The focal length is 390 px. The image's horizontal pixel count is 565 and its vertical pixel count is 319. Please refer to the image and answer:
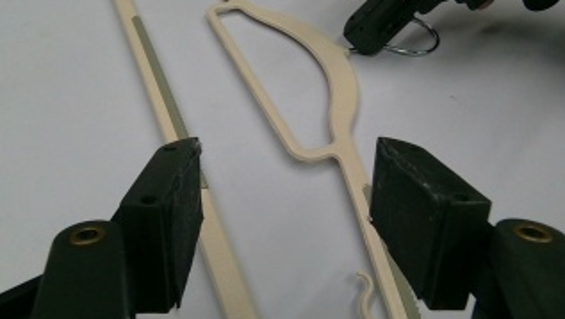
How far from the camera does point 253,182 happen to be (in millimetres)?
199

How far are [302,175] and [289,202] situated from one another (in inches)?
0.71

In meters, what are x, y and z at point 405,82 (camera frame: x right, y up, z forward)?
(0.080, 0.050, 0.259)

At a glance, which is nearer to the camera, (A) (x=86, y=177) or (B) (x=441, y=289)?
(B) (x=441, y=289)

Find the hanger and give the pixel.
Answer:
(335, 89)

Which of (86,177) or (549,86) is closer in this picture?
(86,177)

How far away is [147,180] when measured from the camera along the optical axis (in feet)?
0.279

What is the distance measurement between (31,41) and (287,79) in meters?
0.173

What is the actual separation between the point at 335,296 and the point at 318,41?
176 mm

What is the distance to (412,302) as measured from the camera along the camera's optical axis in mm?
167

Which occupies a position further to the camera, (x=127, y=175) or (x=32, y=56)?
(x=32, y=56)

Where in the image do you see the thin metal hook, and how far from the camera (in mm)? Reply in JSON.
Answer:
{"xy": [437, 40], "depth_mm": 292}

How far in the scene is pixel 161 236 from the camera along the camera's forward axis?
77 mm

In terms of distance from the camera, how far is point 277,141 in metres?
0.217

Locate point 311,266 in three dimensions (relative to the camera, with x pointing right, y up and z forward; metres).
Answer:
(0.013, -0.048, 0.174)

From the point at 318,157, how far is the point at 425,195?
0.127 metres

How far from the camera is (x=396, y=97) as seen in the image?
0.249m

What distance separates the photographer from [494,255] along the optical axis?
75 millimetres

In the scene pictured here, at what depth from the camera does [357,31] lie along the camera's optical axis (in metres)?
0.260
